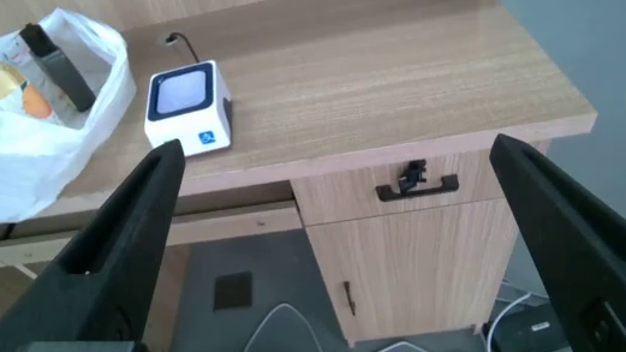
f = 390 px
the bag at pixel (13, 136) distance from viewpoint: 41 centimetres
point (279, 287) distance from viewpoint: 115 centimetres
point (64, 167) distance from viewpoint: 46 centimetres
